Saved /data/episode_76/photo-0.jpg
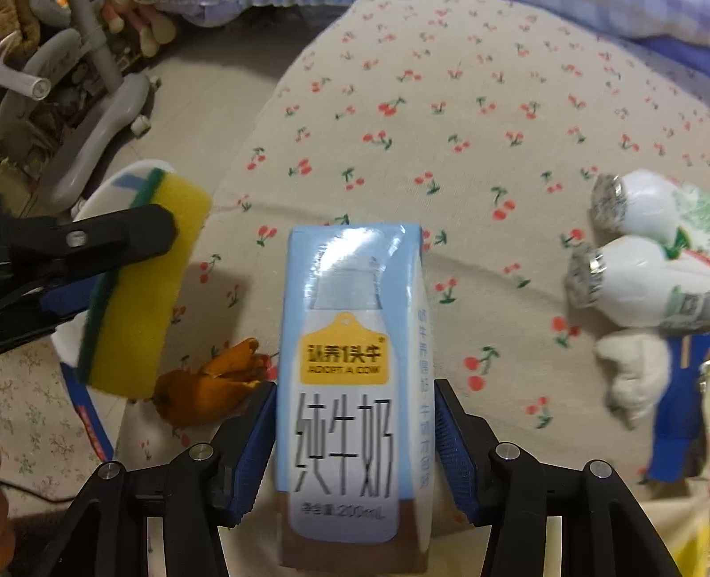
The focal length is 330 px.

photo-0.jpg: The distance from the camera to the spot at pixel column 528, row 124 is 15.4 cm.
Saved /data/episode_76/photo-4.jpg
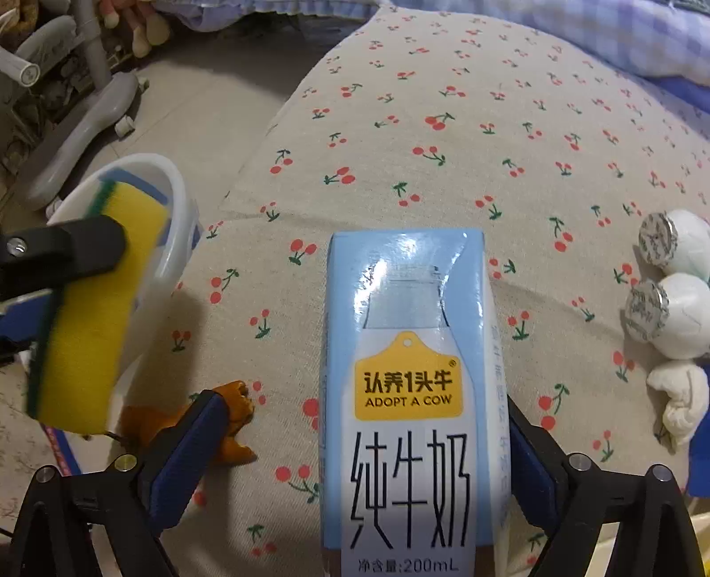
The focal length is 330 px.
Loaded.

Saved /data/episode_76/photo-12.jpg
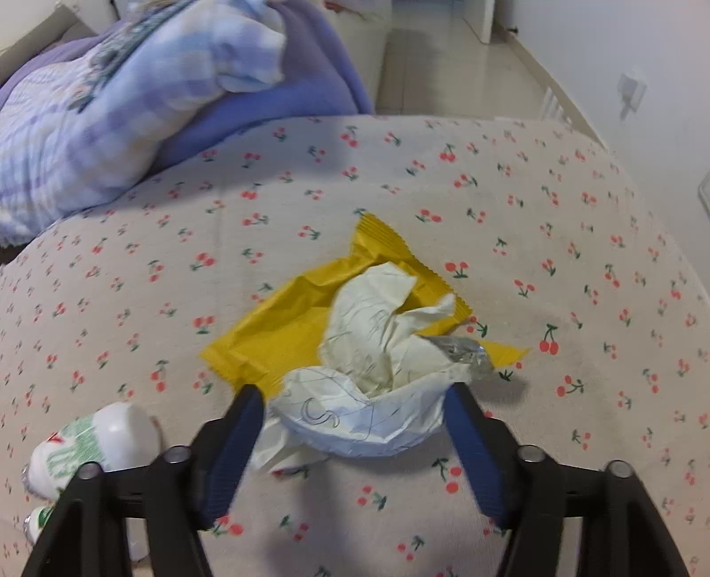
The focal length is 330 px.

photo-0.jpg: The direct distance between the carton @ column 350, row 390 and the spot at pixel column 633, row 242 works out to 12.0 cm.
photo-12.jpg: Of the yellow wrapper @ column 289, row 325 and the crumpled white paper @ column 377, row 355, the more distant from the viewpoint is the yellow wrapper.
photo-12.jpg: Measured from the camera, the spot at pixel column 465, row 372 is 10.6 cm away.
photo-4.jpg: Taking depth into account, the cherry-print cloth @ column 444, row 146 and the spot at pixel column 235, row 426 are 16.2 cm apart.
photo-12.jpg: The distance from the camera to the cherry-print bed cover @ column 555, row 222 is 20.9 cm.
